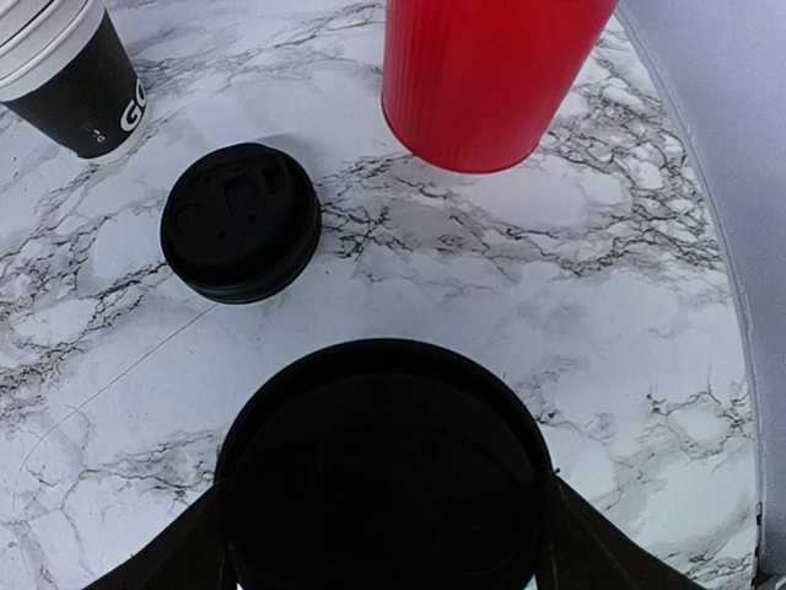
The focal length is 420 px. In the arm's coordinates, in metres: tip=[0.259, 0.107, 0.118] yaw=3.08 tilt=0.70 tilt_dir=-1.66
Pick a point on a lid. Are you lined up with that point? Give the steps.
Lid: at (241, 221)
Where the gripper would land, going straight down: (387, 506)
Gap right in the image ≈ -0.068 m
Gap up in the image ≈ 0.109 m
Image right, in the arm's axes = (cos(yaw), sin(yaw)) = (cos(3.08), sin(3.08)) = (-0.998, 0.062)
Image up, in the arm's axes = (-sin(yaw), cos(yaw)) = (-0.062, -0.998)
Move = gap right × image right + gap up × image up = -0.068 × (-0.998, 0.062) + 0.109 × (-0.062, -0.998) = (0.061, -0.113) m
Goal = tip + move = (0.259, 0.107) + (0.061, -0.113) = (0.320, -0.006) m
Distance to move = √(0.061² + (-0.113)²) = 0.128 m
Lined up (within 0.02 m)? 0.128 ≥ 0.02, so no
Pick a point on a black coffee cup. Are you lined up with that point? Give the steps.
Black coffee cup: at (69, 80)
Where the gripper would land, going straight down: (387, 506)
Gap right in the image ≈ -0.161 m
Gap up in the image ≈ 0.172 m
Image right, in the arm's axes = (cos(yaw), sin(yaw)) = (cos(3.08), sin(3.08)) = (-0.998, 0.062)
Image up, in the arm's axes = (-sin(yaw), cos(yaw)) = (-0.062, -0.998)
Move = gap right × image right + gap up × image up = -0.161 × (-0.998, 0.062) + 0.172 × (-0.062, -0.998) = (0.150, -0.182) m
Goal = tip + move = (0.259, 0.107) + (0.150, -0.182) = (0.409, -0.075) m
Distance to move = √(0.150² + (-0.182)²) = 0.236 m
Lined up (within 0.02 m)? 0.236 ≥ 0.02, so no
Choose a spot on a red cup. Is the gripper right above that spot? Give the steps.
Red cup: at (482, 73)
Where the gripper would land, going straight down: (387, 506)
Gap right in the image ≈ 0.042 m
Gap up in the image ≈ 0.153 m
Image right, in the arm's axes = (cos(yaw), sin(yaw)) = (cos(3.08), sin(3.08)) = (-0.998, 0.062)
Image up, in the arm's axes = (-sin(yaw), cos(yaw)) = (-0.062, -0.998)
Move = gap right × image right + gap up × image up = 0.042 × (-0.998, 0.062) + 0.153 × (-0.062, -0.998) = (-0.051, -0.150) m
Goal = tip + move = (0.259, 0.107) + (-0.051, -0.150) = (0.208, -0.043) m
Distance to move = √((-0.051)² + (-0.150)²) = 0.158 m
Lined up (within 0.02 m)? 0.158 ≥ 0.02, so no
